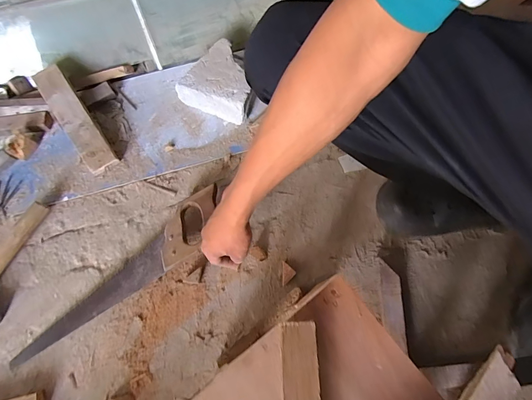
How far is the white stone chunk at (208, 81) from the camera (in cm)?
62.4
